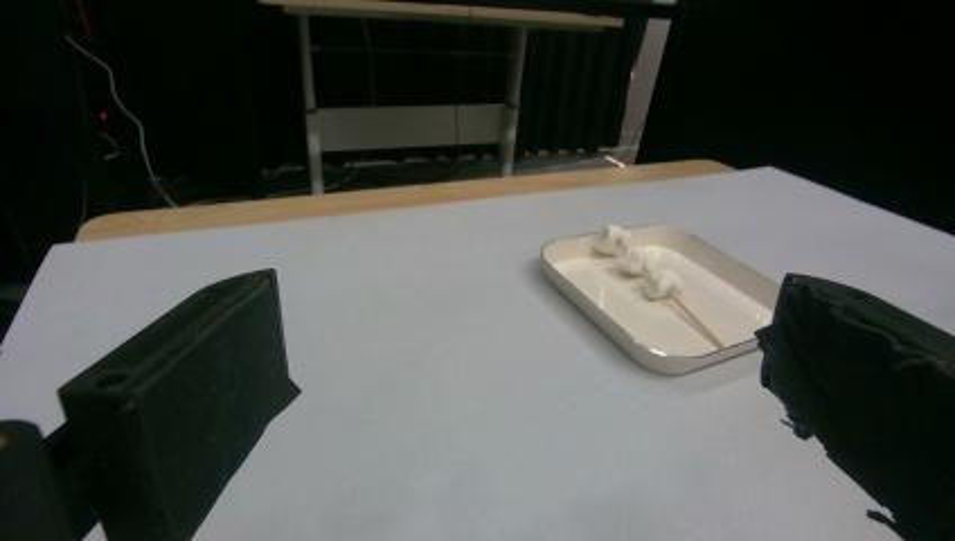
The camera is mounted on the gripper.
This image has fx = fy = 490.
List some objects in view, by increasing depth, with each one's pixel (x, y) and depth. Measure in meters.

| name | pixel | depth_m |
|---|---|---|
| white marshmallow skewer | [658, 285] | 0.350 |
| white rectangular tray | [724, 294] | 0.370 |
| white marshmallow skewer | [611, 240] | 0.402 |
| white metal frame table | [417, 127] | 1.807 |

